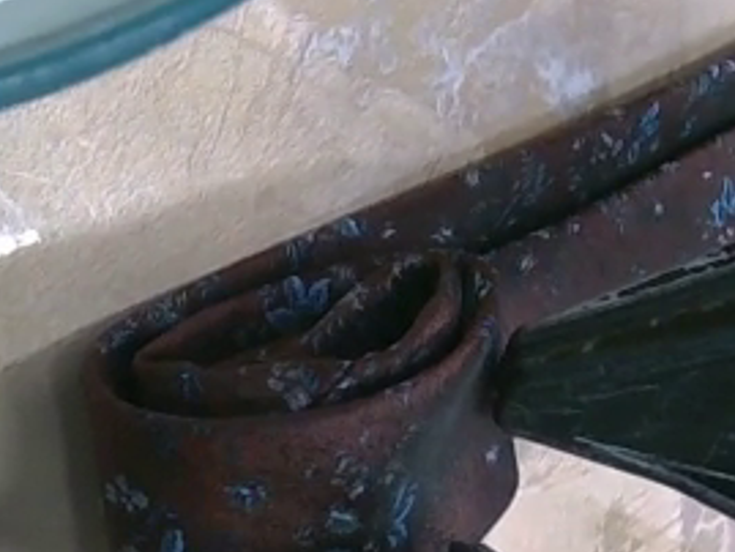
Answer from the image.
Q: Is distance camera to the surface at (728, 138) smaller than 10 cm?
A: no
